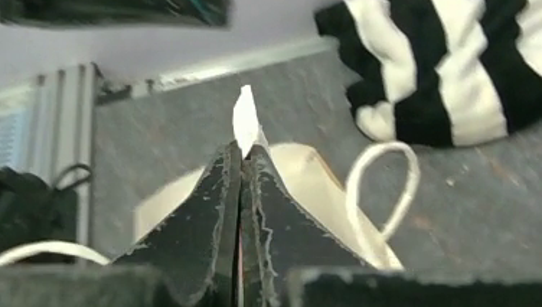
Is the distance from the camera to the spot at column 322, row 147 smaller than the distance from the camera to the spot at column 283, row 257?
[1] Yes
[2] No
2

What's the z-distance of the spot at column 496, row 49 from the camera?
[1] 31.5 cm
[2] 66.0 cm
2

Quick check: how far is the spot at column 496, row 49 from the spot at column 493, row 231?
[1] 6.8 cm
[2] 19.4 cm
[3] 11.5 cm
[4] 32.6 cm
2

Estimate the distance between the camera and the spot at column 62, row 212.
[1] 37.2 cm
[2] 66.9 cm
2

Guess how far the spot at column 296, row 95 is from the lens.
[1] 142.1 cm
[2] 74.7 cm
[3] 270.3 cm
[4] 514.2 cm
2

